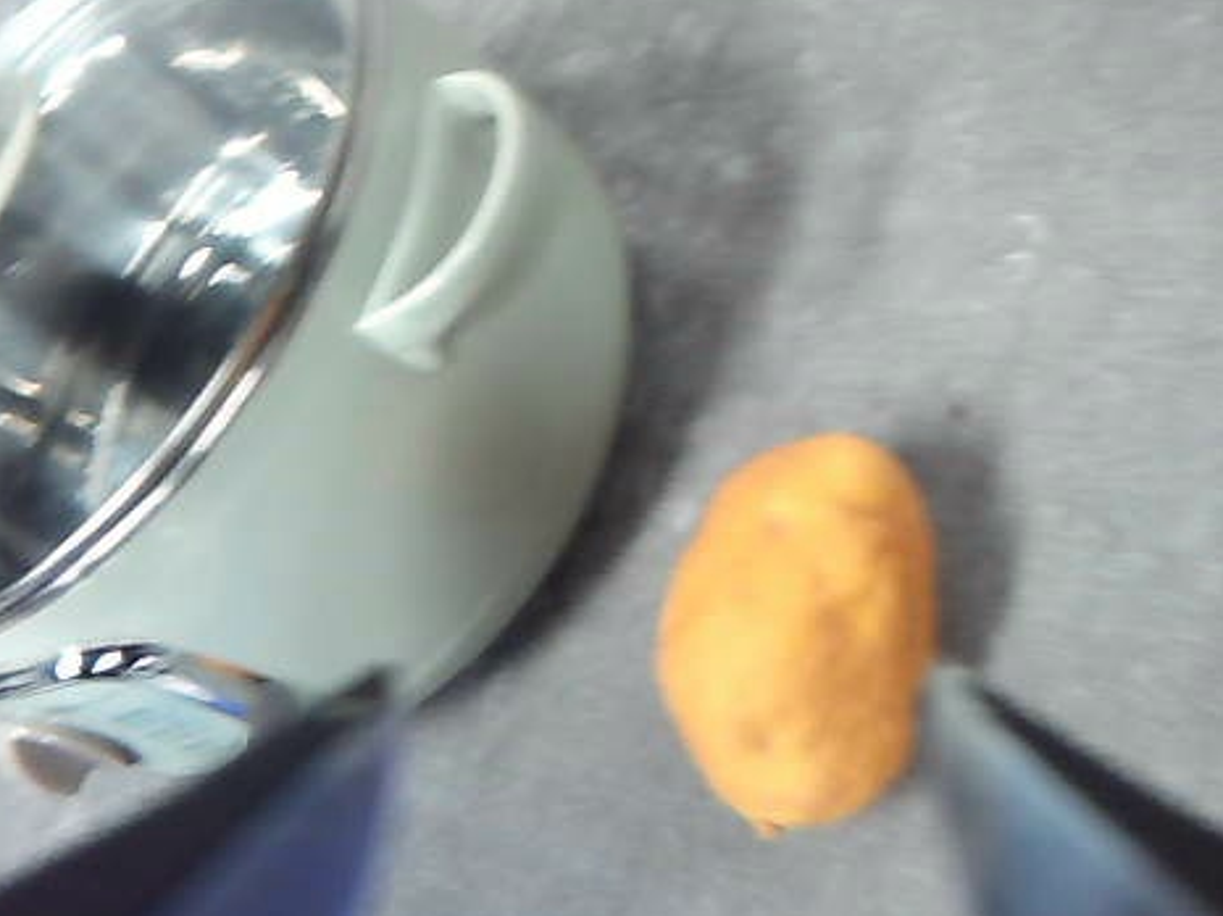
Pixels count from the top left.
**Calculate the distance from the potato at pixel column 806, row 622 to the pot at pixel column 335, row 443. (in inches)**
4.7 inches

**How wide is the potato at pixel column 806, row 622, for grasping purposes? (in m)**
0.067 meters

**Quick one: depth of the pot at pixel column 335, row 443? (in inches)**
11.1 inches

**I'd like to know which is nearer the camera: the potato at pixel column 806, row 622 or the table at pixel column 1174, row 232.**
the potato

